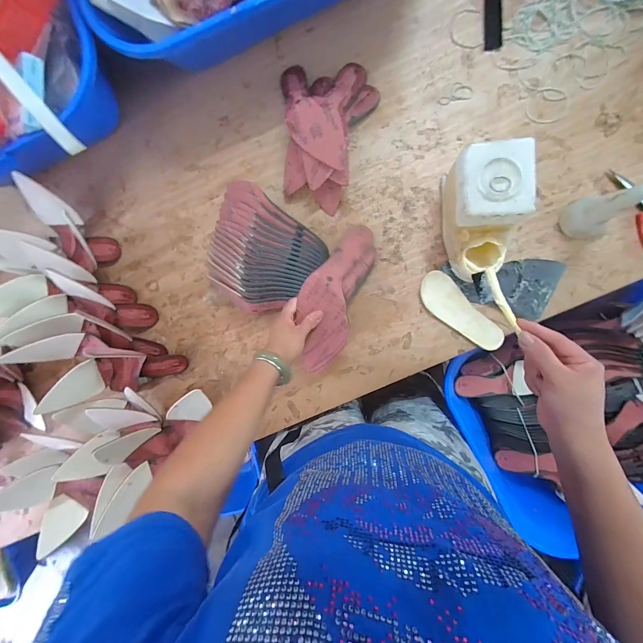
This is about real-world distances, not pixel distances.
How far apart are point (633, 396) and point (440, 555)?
817 mm

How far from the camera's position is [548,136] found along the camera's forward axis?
0.567 meters

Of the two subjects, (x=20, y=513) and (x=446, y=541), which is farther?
(x=20, y=513)

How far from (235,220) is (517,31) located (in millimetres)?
619

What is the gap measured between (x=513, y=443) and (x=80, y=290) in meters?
1.000

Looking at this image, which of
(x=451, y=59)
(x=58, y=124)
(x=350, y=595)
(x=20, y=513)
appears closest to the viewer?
(x=350, y=595)

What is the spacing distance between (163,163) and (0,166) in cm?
27.3

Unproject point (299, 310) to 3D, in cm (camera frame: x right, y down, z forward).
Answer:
(-4.0, -1.9, 54.7)

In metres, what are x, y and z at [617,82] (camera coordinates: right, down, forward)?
(0.518, -0.418, 0.539)

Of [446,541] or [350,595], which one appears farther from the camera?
[446,541]

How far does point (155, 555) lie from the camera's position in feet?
0.805

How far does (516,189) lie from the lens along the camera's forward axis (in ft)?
1.512

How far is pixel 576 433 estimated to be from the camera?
1.055 ft

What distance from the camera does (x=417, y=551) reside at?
0.201 m

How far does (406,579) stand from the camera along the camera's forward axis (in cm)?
18.2

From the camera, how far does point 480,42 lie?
1.886ft

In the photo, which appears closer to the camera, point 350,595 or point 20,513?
point 350,595

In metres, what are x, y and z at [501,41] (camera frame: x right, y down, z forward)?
(0.333, -0.517, 0.569)

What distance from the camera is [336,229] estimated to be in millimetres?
620

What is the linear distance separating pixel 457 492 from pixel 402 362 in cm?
34.1

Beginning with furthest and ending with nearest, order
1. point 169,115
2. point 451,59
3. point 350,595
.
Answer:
point 169,115 > point 451,59 > point 350,595

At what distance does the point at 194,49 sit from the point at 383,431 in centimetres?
68.9

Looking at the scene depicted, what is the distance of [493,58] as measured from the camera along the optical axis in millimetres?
576
